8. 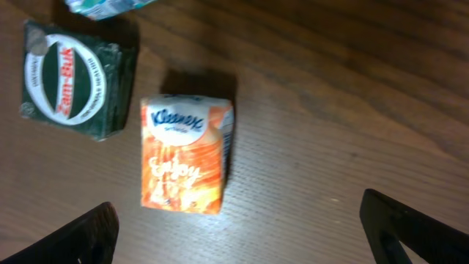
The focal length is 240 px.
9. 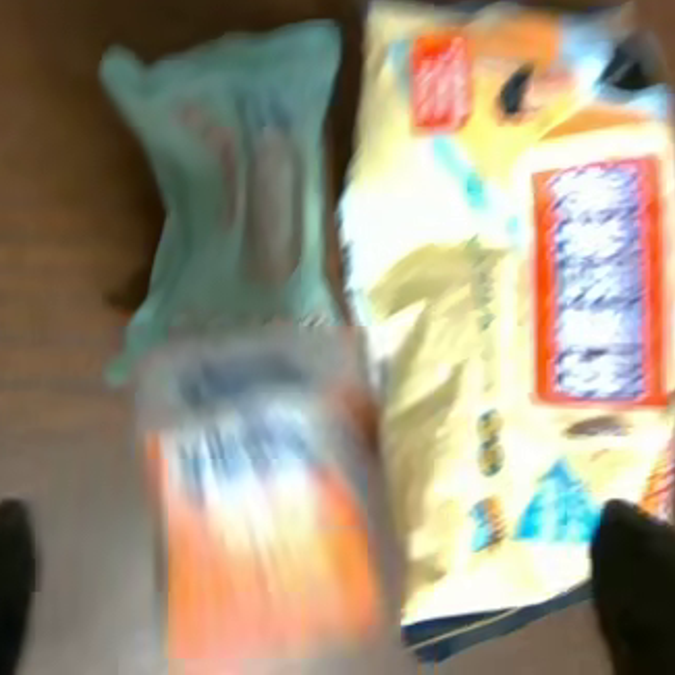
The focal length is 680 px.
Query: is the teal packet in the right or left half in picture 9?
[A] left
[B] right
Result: A
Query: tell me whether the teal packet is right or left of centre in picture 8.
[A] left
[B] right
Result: A
